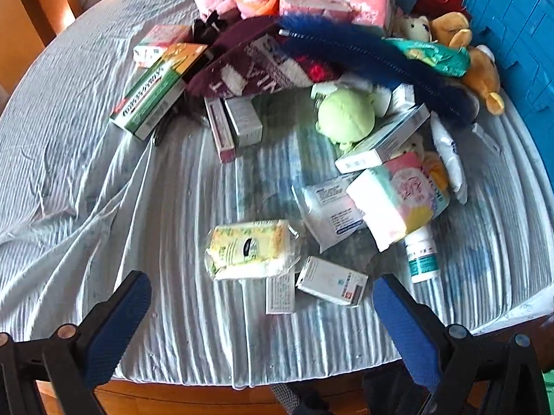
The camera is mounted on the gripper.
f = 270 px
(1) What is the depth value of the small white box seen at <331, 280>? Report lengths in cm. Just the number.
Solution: 23.6
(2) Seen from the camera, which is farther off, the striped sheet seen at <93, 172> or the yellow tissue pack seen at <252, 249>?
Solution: striped sheet
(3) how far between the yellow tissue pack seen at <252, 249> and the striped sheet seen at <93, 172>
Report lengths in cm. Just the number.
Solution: 22.9
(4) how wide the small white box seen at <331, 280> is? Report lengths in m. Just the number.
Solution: 0.035
